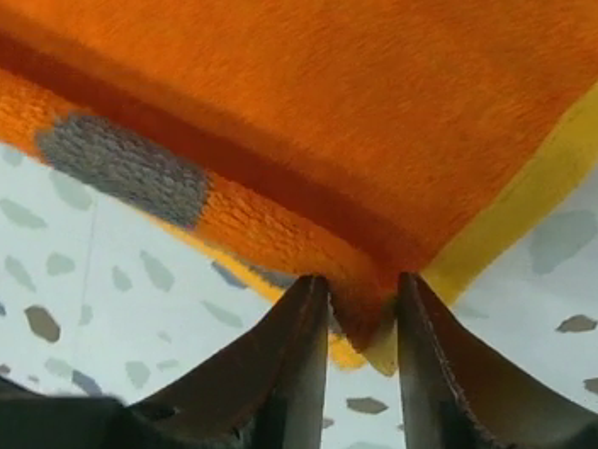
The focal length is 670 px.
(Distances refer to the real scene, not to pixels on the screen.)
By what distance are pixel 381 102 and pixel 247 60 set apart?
0.097 ft

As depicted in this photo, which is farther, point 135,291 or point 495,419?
point 135,291

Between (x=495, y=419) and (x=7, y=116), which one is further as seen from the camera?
(x=7, y=116)

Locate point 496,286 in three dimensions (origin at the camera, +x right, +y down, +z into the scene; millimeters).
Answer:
(51, 16, 170)

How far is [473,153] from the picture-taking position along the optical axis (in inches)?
5.36

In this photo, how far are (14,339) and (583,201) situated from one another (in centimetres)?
21.9

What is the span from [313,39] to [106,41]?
47mm

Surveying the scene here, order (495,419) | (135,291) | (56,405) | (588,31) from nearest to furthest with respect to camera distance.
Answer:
(56,405)
(495,419)
(588,31)
(135,291)

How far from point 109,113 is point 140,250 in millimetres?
64

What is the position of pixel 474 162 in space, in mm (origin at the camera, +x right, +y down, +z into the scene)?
(37, -13, 137)

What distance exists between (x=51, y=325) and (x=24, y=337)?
19 millimetres

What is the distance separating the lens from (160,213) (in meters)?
0.147

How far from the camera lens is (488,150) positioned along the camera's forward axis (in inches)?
5.30

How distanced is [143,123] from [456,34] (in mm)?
73

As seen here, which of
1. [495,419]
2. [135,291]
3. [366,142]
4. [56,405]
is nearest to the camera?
[56,405]

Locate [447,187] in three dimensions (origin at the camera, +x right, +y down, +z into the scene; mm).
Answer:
(32, -8, 142)

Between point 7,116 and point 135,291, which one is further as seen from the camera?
point 135,291

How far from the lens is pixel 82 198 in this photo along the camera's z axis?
206mm

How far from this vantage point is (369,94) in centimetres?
13.7

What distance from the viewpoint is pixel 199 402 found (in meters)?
0.079

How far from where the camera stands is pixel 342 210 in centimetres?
15.2

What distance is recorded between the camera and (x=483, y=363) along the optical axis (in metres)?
0.090

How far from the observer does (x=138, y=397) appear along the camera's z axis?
26.4cm
